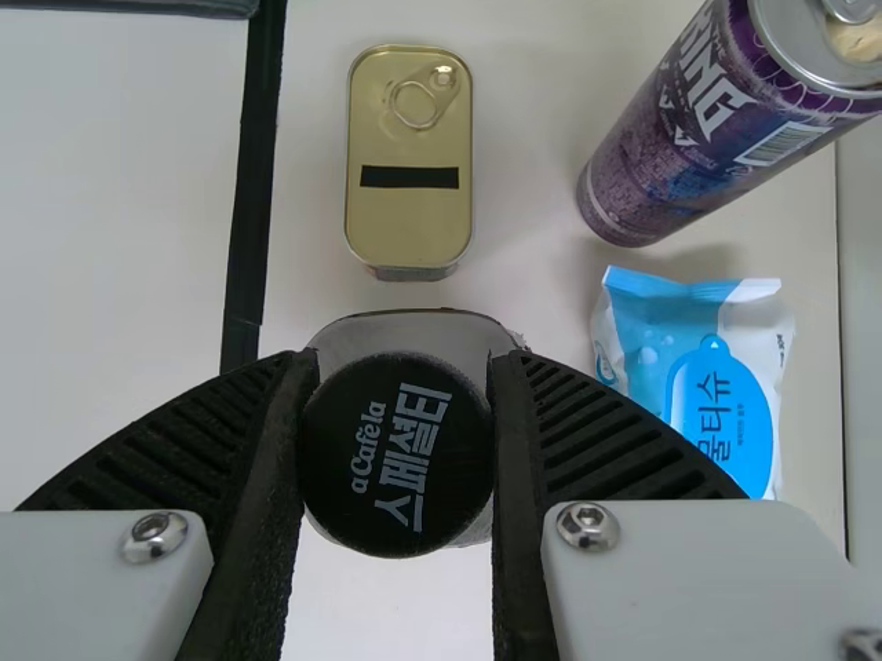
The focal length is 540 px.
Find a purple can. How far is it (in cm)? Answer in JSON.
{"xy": [751, 90], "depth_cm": 14.3}
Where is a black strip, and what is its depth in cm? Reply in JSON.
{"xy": [250, 234], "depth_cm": 27.9}
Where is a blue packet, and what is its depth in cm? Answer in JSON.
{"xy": [696, 351], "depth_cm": 22.4}
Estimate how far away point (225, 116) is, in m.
0.28
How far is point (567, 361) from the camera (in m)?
0.28
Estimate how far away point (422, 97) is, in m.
0.24
